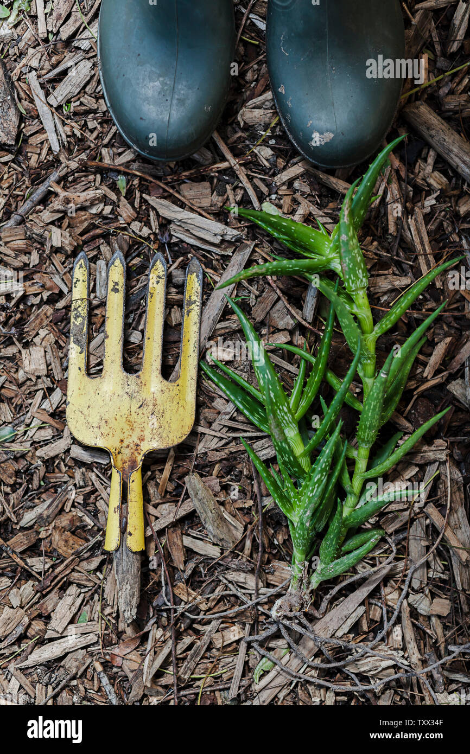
Input: Edge to edge, how wide is the aloe vera plant at column 284, row 419?
Output: 0.176 meters
Input: For a two-finger grasp, how wide is the rusty metal fork tine at column 190, row 330?
Output: 0.012 meters
Input: How wide is the yellow garden fork where the fingers would close on it?
Output: 0.100 meters
